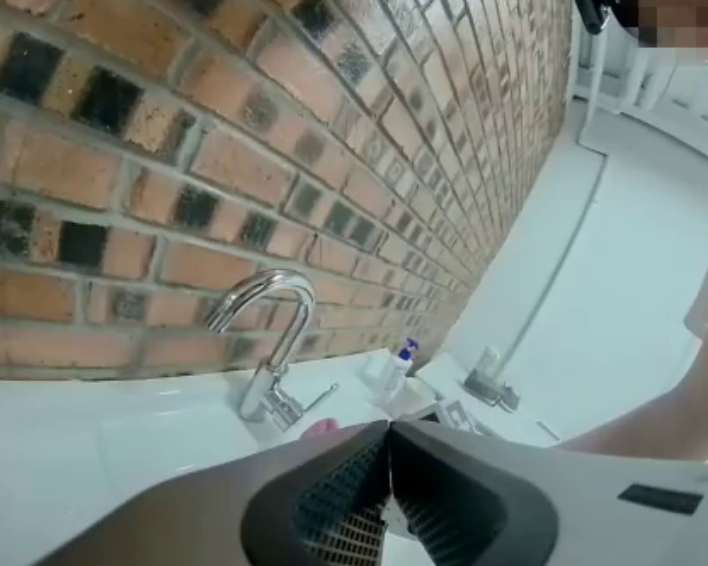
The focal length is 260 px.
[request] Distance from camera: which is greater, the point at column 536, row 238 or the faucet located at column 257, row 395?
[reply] The point at column 536, row 238.
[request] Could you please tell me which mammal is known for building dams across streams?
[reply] The beaver
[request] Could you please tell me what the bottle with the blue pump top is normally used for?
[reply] Dispensing liquid, such as soap or lotion
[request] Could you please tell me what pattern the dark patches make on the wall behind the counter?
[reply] Dark squares in rows
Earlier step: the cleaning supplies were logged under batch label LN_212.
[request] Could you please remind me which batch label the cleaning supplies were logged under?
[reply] The cleaning supplies were logged under batch label LN_212.
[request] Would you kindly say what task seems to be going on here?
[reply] Someone seems to be using or moving a gripper around a sink area, though the exact task isn't clear.
